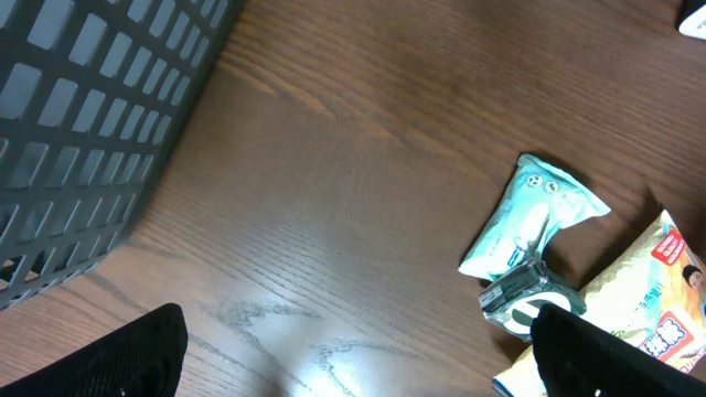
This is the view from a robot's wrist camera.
Fingertips: closer than 20 cm to the large orange snack bag at column 643, row 297?
no
Which side would I find the teal packet at column 547, row 203 on relative to my fingers, left or right?
right
Robot self-check: advance 9.1 cm in gripper direction; still short of the teal packet at column 547, row 203?
yes
